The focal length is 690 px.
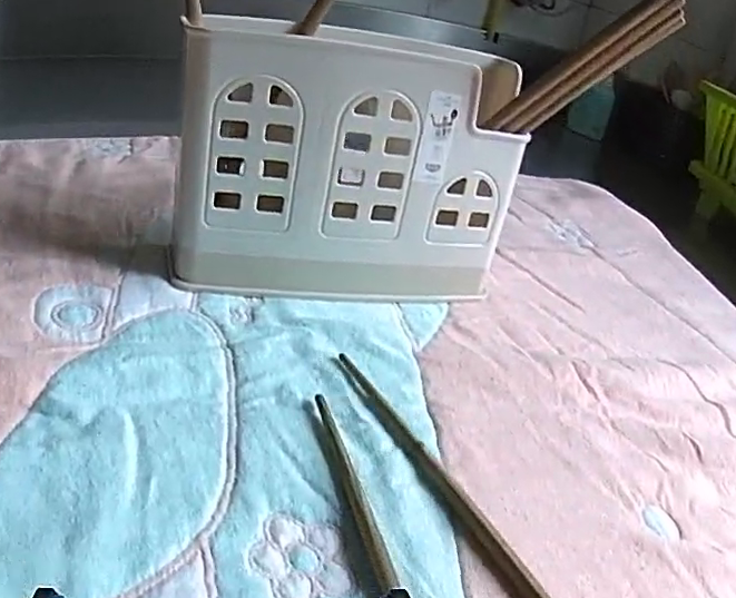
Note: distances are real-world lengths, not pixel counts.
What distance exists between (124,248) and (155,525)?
8.51 inches

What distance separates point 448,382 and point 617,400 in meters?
0.104

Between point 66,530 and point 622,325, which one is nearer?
point 66,530

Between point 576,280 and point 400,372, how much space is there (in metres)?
0.218

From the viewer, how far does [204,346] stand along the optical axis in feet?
1.060

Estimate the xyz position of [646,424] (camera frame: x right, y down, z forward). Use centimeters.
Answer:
(15.5, 6.1, 35.3)

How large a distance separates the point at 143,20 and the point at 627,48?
2.894 ft

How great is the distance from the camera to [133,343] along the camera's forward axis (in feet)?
1.023

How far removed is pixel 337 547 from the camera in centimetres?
23.8

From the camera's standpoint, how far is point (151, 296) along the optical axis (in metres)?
0.355

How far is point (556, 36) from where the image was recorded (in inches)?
48.55

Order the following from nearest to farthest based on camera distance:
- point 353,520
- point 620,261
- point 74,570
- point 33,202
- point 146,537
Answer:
1. point 74,570
2. point 146,537
3. point 353,520
4. point 33,202
5. point 620,261

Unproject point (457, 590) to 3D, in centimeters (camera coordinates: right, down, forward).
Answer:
(3.5, 10.2, 23.1)

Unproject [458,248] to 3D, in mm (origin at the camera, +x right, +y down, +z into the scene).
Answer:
(54, -30, 406)

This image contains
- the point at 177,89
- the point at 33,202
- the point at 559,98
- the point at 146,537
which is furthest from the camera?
the point at 177,89

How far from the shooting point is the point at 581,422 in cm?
33.9

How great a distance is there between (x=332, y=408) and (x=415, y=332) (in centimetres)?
9.3

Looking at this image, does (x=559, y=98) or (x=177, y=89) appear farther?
(x=177, y=89)

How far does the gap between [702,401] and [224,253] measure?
29.9 cm

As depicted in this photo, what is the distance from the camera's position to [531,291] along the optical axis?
46.0 centimetres

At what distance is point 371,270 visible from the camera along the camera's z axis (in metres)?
0.391

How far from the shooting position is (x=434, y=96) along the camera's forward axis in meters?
0.347

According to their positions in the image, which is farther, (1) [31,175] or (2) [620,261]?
(2) [620,261]
